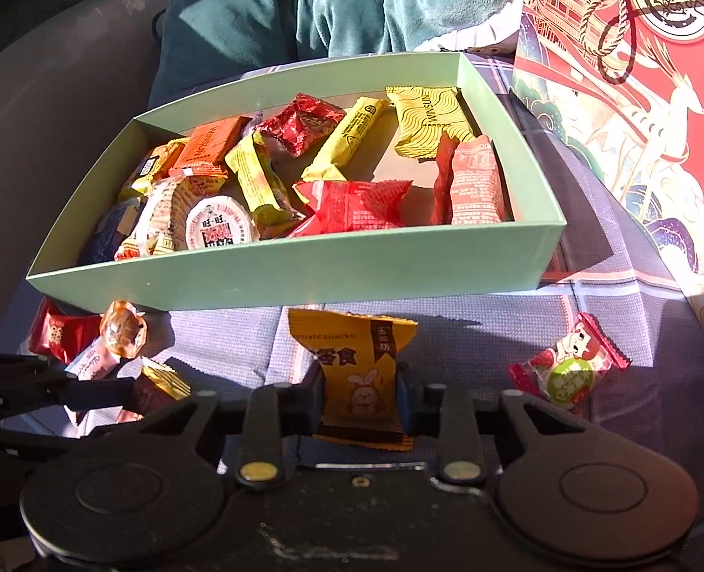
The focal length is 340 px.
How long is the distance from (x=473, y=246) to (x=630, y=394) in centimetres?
12.6

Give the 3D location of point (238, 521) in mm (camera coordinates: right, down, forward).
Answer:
(-18, 37, 43)

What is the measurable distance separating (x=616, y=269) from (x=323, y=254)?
7.48 inches

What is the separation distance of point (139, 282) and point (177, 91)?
0.50 m

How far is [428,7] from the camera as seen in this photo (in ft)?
1.14

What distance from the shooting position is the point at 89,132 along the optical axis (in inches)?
31.76

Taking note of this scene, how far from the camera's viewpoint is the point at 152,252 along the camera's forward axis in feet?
0.73

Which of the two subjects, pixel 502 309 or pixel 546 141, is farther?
pixel 546 141

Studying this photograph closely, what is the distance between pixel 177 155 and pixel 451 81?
0.29 metres

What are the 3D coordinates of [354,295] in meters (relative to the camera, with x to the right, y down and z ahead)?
(0.001, 0.005, 0.194)

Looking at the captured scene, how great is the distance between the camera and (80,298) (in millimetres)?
212

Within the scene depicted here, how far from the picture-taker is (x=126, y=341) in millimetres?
200

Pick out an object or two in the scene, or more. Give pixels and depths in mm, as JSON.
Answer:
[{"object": "strawberry candy", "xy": [570, 370], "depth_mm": 144}, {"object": "brown packet", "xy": [164, 382], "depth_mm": 178}, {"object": "open pale green box", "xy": [298, 277], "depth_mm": 180}]

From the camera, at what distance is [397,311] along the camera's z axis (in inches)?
7.62

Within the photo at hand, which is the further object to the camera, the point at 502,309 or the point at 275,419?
the point at 502,309

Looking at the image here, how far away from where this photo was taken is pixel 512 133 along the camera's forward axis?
0.19 metres

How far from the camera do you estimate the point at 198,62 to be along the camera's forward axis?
471mm

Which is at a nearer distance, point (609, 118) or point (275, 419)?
point (275, 419)
